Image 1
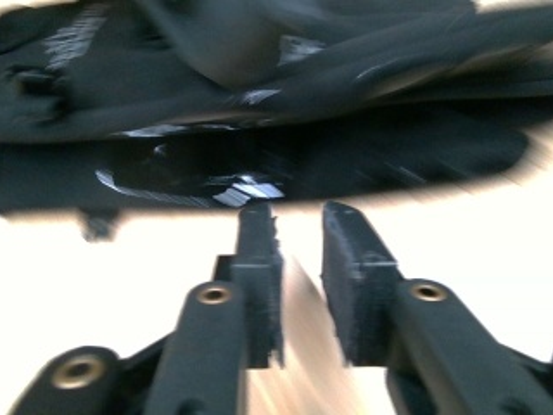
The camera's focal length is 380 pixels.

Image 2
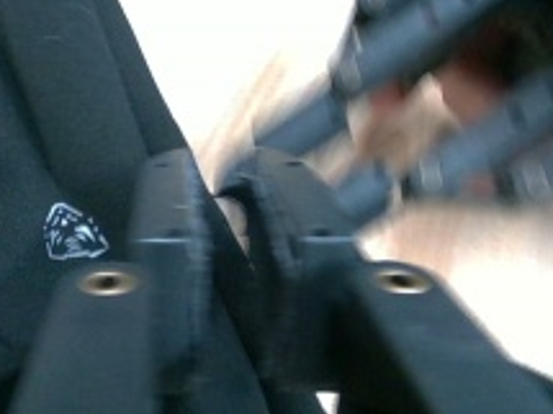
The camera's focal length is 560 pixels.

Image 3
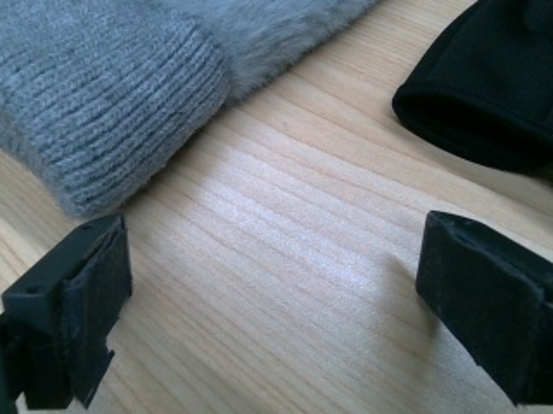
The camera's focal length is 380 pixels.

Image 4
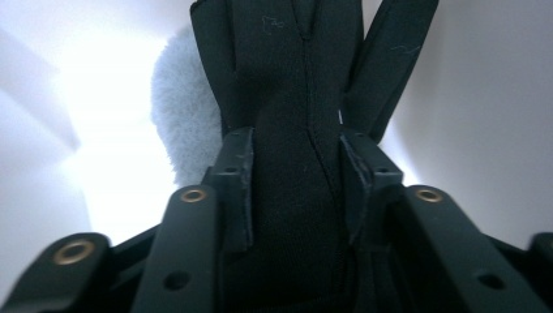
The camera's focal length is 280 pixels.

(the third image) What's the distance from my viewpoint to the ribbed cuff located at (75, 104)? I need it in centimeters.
The ribbed cuff located at (75, 104) is at a depth of 9.0cm.
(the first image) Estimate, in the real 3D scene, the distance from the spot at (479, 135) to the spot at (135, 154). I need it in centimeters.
Between the spot at (479, 135) and the spot at (135, 154), the distance is 12.0cm.
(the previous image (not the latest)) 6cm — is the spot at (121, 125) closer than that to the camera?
No.
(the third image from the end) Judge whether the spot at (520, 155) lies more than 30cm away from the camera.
No.
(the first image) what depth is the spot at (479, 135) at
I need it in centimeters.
The distance between the lens and the spot at (479, 135) is 13.2cm.
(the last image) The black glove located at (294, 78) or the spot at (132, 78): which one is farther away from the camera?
Comparing how far the black glove located at (294, 78) and the spot at (132, 78) are from the camera, the farther is the spot at (132, 78).
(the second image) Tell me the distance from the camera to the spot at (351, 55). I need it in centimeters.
From where the picture was taken, the spot at (351, 55) is about 16.4cm away.
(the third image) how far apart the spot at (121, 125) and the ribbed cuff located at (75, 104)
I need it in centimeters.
The distance of the spot at (121, 125) from the ribbed cuff located at (75, 104) is about 1.2cm.
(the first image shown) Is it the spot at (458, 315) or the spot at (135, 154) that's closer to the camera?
Depth-wise, of the spot at (458, 315) and the spot at (135, 154), the nearer is the spot at (458, 315).
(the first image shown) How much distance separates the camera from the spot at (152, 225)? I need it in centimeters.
In camera coordinates, the spot at (152, 225) has a depth of 12.7cm.
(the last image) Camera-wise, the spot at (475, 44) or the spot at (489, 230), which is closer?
Of the two, the spot at (475, 44) and the spot at (489, 230), the one nearest the camera is the spot at (489, 230).
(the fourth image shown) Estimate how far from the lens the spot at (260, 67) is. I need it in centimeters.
The camera is separated from the spot at (260, 67) by 11.4cm.
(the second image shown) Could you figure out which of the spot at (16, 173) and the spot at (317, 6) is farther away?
Ranking the spot at (16, 173) and the spot at (317, 6) by depth, the farther comes out as the spot at (317, 6).
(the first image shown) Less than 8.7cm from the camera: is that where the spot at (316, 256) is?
No.
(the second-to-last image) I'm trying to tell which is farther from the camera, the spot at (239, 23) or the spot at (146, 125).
Between the spot at (146, 125) and the spot at (239, 23), the one that lies farther from the camera is the spot at (239, 23).
